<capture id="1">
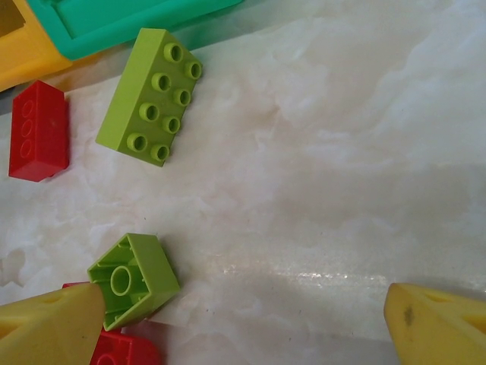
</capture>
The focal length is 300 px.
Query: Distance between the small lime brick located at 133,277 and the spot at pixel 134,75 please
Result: 9.7 centimetres
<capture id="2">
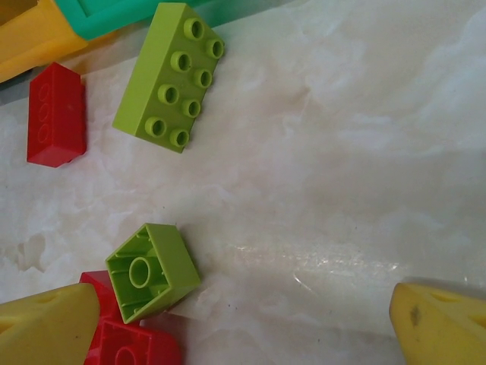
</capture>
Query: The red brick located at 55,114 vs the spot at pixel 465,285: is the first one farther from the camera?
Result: yes
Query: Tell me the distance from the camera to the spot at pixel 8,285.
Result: 22.9 centimetres
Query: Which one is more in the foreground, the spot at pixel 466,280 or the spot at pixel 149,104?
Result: the spot at pixel 466,280
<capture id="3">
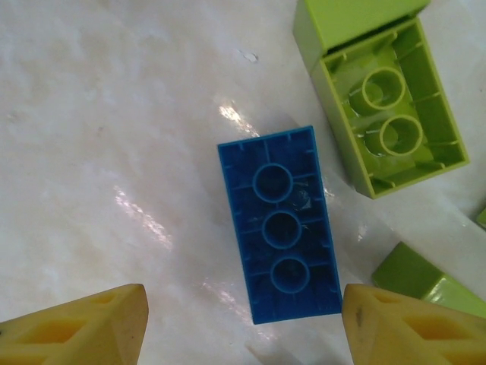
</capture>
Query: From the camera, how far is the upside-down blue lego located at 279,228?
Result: 10.9 centimetres
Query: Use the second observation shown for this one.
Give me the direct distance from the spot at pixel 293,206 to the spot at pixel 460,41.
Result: 8.3 centimetres
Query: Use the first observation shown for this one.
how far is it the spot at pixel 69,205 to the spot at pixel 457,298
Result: 21.4 centimetres
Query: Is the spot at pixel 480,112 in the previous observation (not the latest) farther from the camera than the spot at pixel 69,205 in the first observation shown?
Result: no
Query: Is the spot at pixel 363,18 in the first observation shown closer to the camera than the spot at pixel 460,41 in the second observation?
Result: no
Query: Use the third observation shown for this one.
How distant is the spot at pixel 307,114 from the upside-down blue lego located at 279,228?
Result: 4.6 centimetres
